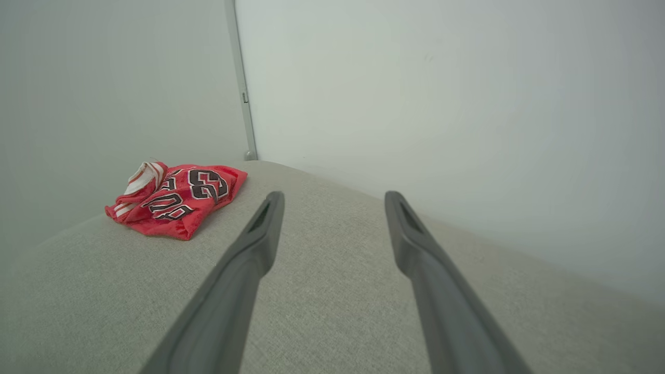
(1) Which one is less deep in the scene, the surface at (x=233, y=296) or the surface at (x=57, y=195)?
Solution: surface at (x=233, y=296)
(2) What's the depth to the surface at (x=428, y=196) in cm?
Solution: 61.4
(3) How much farther off is the surface at (x=207, y=90) than the surface at (x=420, y=141) in cm?
Solution: 24.7
(4) For the log: distance between the surface at (x=207, y=90) and the surface at (x=443, y=261) in cm?
Solution: 93.5
(5) Tell me how far into the scene the surface at (x=249, y=191) sits, measured from the camera. Give it in cm.
Solution: 50.1
(6) Estimate how far from the lens the surface at (x=443, y=261) is. Give it in cm.
Solution: 7.2
(7) Find the real distance, not the image one, between the surface at (x=249, y=191) and the surface at (x=428, y=196). Give it in cm.
Solution: 41.5
